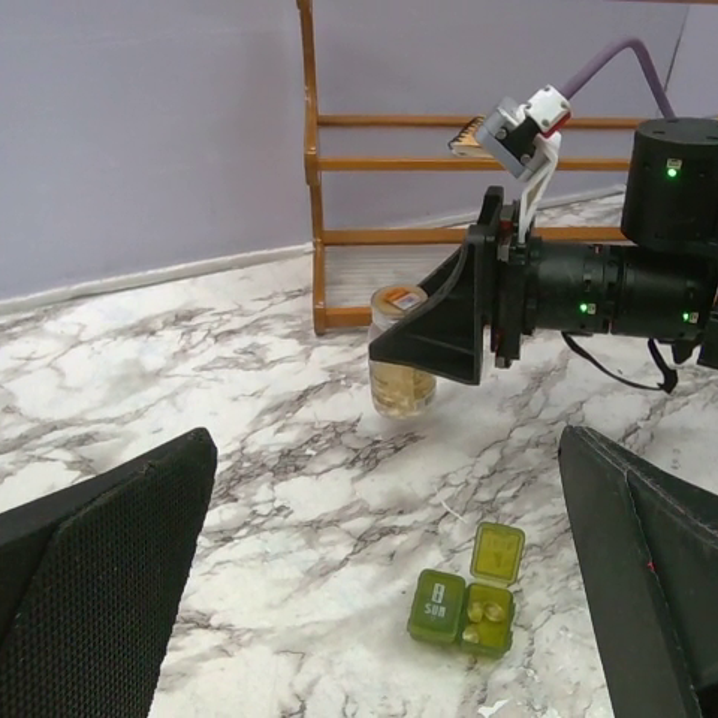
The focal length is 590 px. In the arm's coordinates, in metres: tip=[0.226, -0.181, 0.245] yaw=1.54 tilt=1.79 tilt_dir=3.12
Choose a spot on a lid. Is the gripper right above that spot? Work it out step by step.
Lid: at (498, 545)
Spot straight below the gripper: below the image
Gap right in the image ≈ 0.064 m
Gap up in the image ≈ 0.104 m
Image right, in the arm's axes = (cos(yaw), sin(yaw)) = (cos(1.54), sin(1.54)) = (0.031, 1.000)
Image up, in the arm's axes = (-sin(yaw), cos(yaw)) = (-1.000, 0.031)
Move = gap right * image right + gap up * image up = 0.064 * (0.031, 1.000) + 0.104 * (-1.000, 0.031) = (-0.102, 0.067) m
Goal = tip + move = (0.226, -0.181) + (-0.102, 0.067) = (0.124, -0.114) m
Distance to move = sqrt((-0.102)^2 + 0.067^2) = 0.122 m
Lined up (within 0.02 m)? 0.122 >= 0.02, so no
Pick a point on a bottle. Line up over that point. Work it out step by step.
Bottle: at (403, 389)
Spot straight below the gripper: below the image
Gap right in the image ≈ 0.005 m
Gap up in the image ≈ 0.222 m
Image right, in the arm's axes = (cos(yaw), sin(yaw)) = (cos(1.54), sin(1.54)) = (0.031, 1.000)
Image up, in the arm's axes = (-sin(yaw), cos(yaw)) = (-1.000, 0.031)
Move = gap right * image right + gap up * image up = 0.005 * (0.031, 1.000) + 0.222 * (-1.000, 0.031) = (-0.222, 0.012) m
Goal = tip + move = (0.226, -0.181) + (-0.222, 0.012) = (0.004, -0.169) m
Distance to move = sqrt((-0.222)^2 + 0.012^2) = 0.222 m
Lined up before the move (within 0.02 m)? 0.222 >= 0.02, so no
